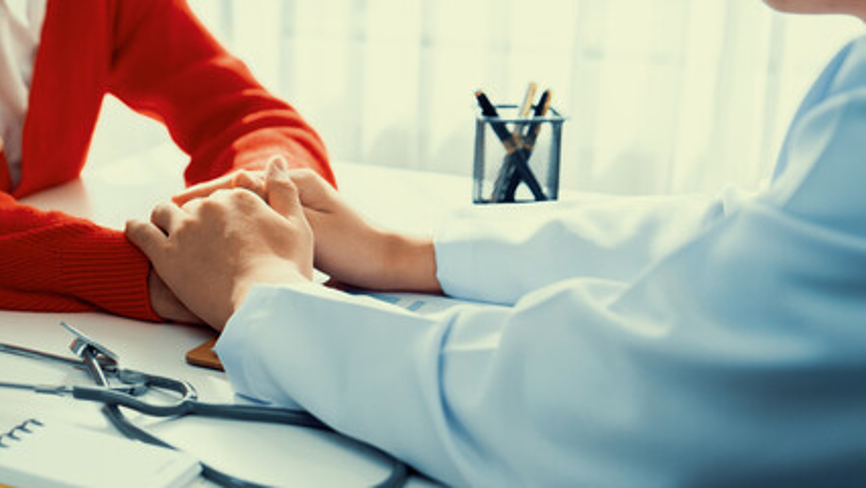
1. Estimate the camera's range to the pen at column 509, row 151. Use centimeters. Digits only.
186.3
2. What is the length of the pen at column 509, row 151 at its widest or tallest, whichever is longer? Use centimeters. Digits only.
12.6
